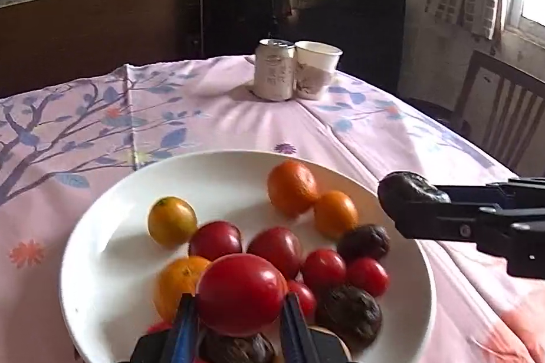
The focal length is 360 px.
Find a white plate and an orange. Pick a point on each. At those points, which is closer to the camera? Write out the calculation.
White plate: at (112, 263), depth ≈ 25.4 cm
Orange: at (293, 185), depth ≈ 29.1 cm
Depths: 25.4 < 29.1
Answer: white plate
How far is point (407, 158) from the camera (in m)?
0.418
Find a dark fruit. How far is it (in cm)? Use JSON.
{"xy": [348, 310], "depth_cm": 20.6}
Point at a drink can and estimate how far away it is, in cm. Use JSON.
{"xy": [273, 82], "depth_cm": 52.7}
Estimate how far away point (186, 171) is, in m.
0.321
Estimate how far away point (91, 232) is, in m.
0.251
